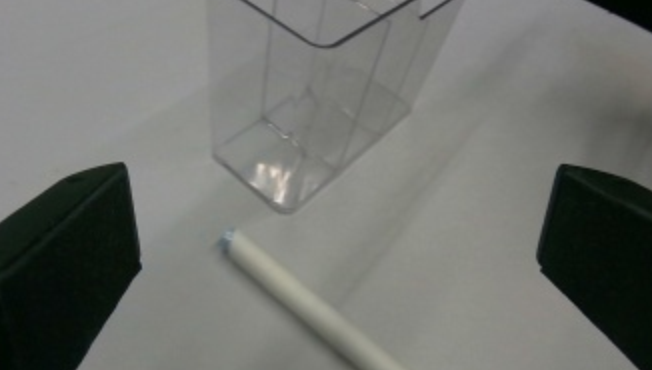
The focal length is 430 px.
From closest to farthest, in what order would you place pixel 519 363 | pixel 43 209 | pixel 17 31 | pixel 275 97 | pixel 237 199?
pixel 43 209 → pixel 275 97 → pixel 519 363 → pixel 237 199 → pixel 17 31

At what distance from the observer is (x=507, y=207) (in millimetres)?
253

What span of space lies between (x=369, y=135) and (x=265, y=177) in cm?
6.6

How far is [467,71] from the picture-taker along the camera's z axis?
1.081 feet

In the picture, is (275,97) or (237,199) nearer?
(275,97)

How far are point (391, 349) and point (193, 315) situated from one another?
8.7cm

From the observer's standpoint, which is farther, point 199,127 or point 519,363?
point 199,127

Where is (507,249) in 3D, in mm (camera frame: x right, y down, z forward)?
(96, 34, 234)

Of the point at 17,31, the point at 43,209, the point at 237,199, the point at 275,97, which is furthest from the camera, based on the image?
the point at 17,31

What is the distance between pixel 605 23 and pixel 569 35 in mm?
56

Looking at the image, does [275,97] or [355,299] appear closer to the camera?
[275,97]

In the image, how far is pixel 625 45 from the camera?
1.301 ft

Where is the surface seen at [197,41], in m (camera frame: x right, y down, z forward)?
(-0.089, -0.099, 0.295)

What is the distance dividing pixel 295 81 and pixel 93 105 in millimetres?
150

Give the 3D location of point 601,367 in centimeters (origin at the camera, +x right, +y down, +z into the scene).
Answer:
(12.6, 8.4, 20.1)

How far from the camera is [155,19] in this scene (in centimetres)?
30.2

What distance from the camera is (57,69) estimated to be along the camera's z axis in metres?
0.257

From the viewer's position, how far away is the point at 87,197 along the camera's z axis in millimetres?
73

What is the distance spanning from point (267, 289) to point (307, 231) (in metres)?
0.040

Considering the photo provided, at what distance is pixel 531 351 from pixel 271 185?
0.144 meters

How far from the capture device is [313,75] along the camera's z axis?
0.504 ft

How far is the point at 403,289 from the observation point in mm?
208

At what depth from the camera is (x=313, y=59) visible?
149 mm
